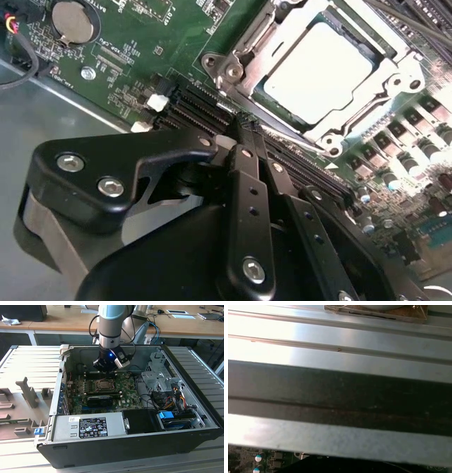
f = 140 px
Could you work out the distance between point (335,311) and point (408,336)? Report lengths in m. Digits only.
0.122

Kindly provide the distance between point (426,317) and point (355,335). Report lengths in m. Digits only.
0.113

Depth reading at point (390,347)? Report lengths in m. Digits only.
0.214

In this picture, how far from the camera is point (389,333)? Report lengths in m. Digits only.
0.216

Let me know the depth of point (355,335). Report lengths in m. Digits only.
0.215

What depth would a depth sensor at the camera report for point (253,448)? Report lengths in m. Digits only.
0.172

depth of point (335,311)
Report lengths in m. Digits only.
0.215

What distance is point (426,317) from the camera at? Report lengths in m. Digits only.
0.211

